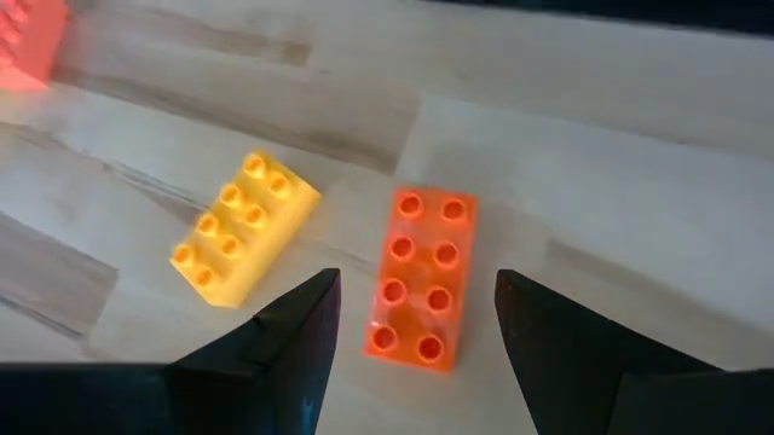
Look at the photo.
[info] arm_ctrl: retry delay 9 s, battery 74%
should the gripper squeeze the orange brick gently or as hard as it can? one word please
gently
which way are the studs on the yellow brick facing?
facing up
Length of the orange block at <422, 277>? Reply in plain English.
The estimate for the length of the orange block at <422, 277> is 2.5 inches.
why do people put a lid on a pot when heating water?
it keeps the heat in so the water boils faster.
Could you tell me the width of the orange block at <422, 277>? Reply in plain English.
The orange block at <422, 277> is roughly 1.2 inches across.
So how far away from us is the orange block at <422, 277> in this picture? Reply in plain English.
The camera sees the orange block at <422, 277> at a depth of 5.5 inches.
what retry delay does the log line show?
9 seconds
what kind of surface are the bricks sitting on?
they're on a pale, wood-look surface with greyish-brown planks.
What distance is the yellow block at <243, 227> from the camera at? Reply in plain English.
The yellow block at <243, 227> has a depth from the camera of 6.5 inches.
